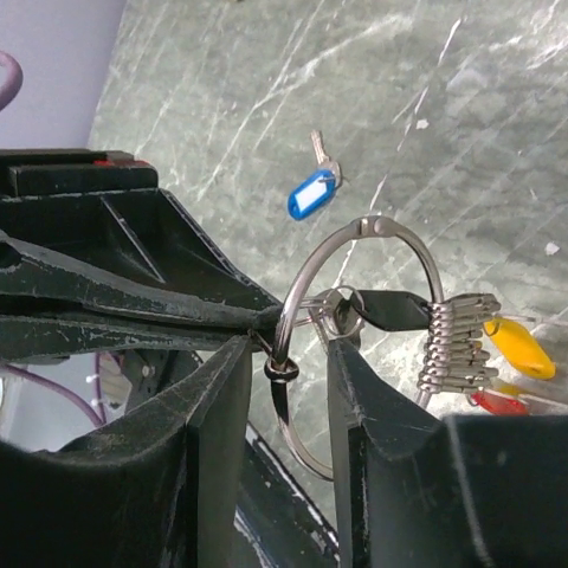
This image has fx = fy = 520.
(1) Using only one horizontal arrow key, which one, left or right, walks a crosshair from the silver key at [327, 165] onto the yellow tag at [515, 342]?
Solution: right
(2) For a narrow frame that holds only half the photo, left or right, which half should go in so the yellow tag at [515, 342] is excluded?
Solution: left
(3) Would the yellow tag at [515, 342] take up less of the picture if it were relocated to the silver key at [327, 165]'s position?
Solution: yes
